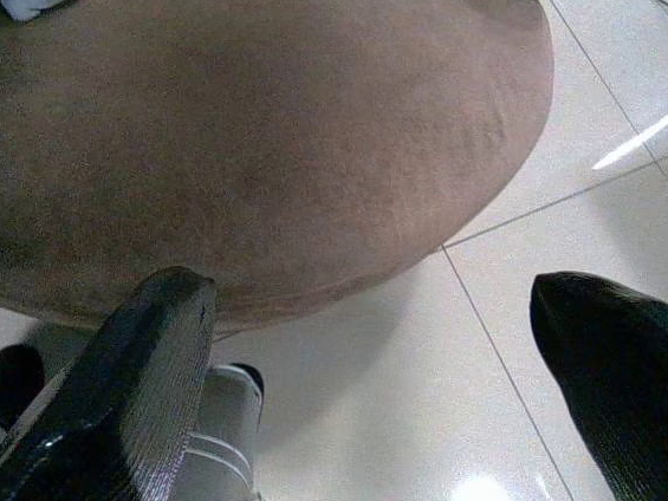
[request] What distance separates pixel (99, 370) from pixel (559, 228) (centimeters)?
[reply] 90.0 cm
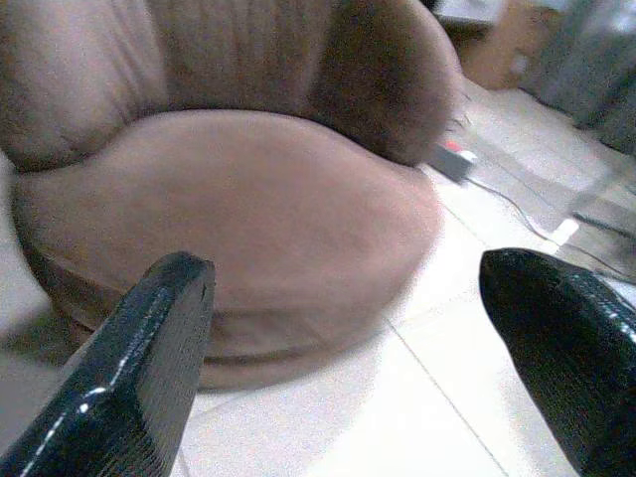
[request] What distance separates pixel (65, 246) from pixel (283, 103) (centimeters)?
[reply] 55.1 cm
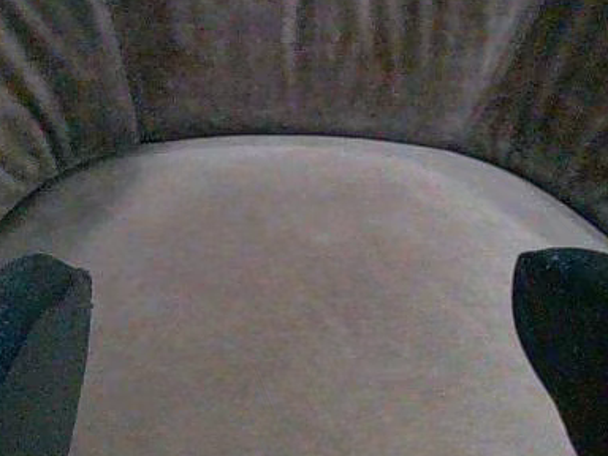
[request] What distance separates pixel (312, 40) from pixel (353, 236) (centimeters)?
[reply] 16.9 cm
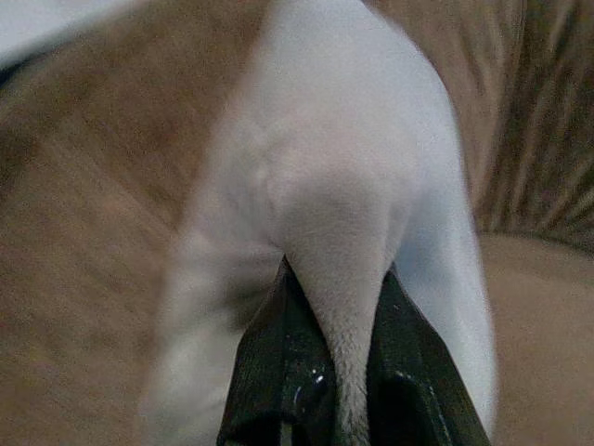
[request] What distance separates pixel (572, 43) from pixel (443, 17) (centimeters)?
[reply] 13.4 cm
